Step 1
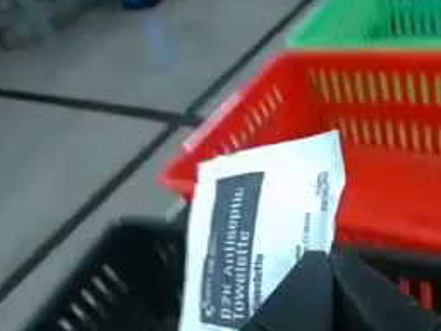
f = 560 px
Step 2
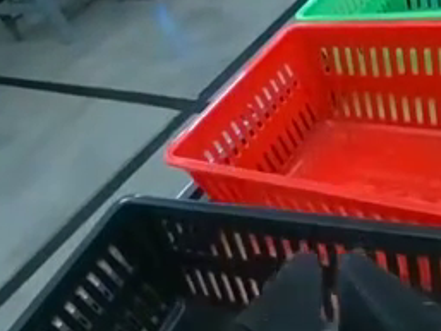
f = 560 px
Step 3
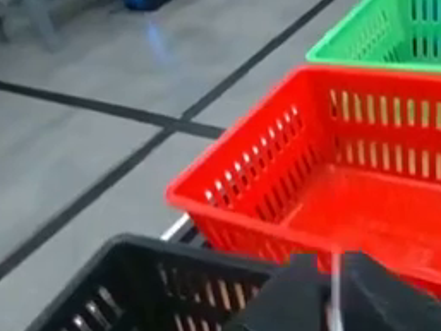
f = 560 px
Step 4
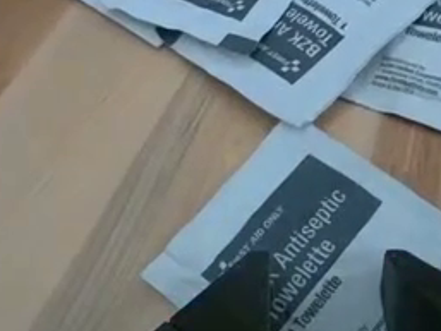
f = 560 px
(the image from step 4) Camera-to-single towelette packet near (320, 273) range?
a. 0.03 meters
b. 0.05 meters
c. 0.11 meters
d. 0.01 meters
c
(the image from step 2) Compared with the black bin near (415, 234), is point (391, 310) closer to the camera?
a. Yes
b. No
a
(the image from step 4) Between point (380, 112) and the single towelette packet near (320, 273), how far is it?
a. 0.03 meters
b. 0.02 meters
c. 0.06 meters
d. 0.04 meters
d
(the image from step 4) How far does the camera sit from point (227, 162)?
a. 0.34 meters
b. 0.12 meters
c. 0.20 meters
b
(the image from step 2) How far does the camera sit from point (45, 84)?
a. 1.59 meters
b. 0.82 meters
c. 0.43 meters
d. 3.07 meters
d
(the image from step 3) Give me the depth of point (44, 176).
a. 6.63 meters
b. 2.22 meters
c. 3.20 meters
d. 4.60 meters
b
